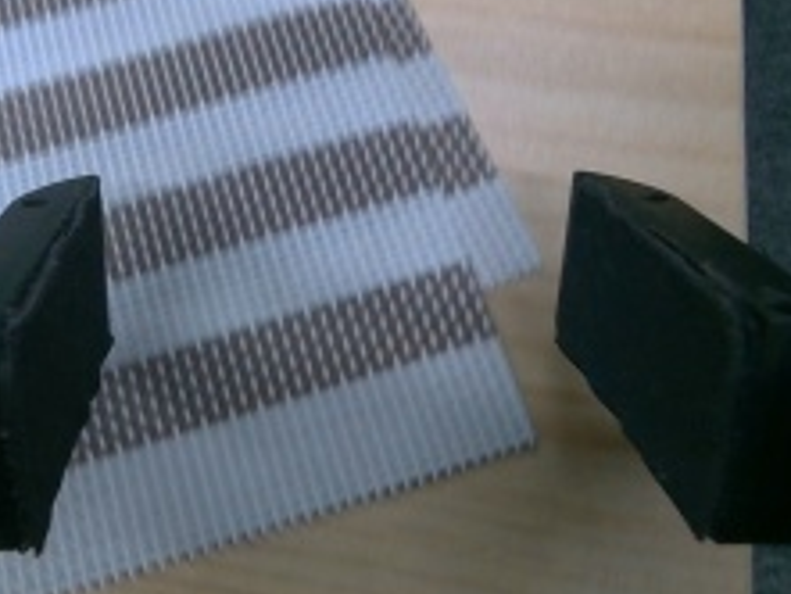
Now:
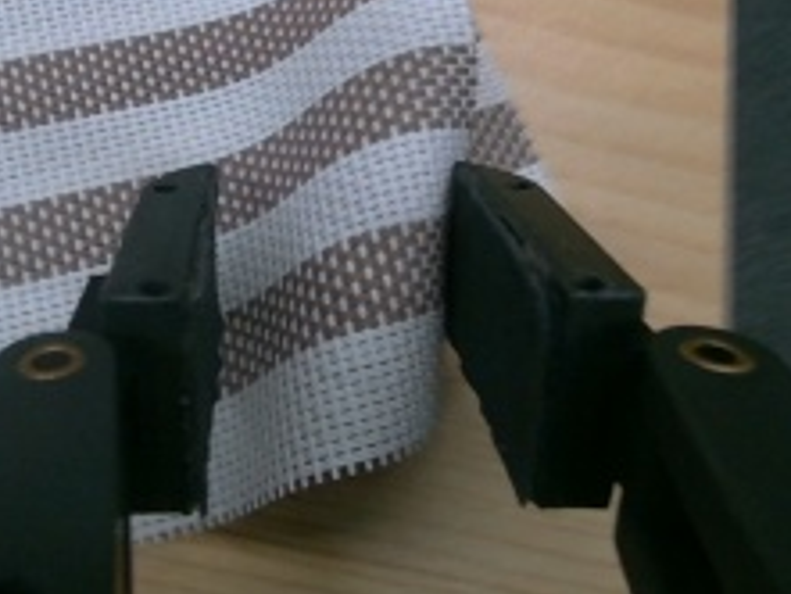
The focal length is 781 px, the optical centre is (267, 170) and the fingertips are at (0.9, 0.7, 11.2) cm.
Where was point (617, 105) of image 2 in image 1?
[609, 98]
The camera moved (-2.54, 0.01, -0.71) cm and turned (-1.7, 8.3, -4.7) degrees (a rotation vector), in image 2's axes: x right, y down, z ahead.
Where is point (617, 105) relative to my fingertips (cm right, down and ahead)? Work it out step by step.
Match in image 1: (609, 98)
Lens distortion: small
With the camera's turn undone = (609, 98) rotated by (1.7, -8.3, 4.7) degrees = (488, 101)
Shift in x = 488 − 617 = -129 px
Pixels from centre = 488 − 267 = 221 px
Depth = (focal length × move right − pixels from centre × move ahead) / shift = (781 × (-2.54) − 221 × (-0.71)) / (-129) = (-1983.74 − (-156.91)) / (-129) = -1826.83 / (-129) = 14.2 cm
Right of the camera = (x − centre x) × depth / focal length = (617 − 267) × 14.2 / 781 = 6.4 cm
Down from the camera = (y − centre y) × depth / focal length = (105 − 170) × 14.2 / 781 = -1.2 cm
From the fingertips = (right, down, depth) − fingertips = (6.4, -1.2, 14.2) − (0.9, 0.7, 11.2) = (5.5, -1.9, 3.0) cm
Between the fingers? no
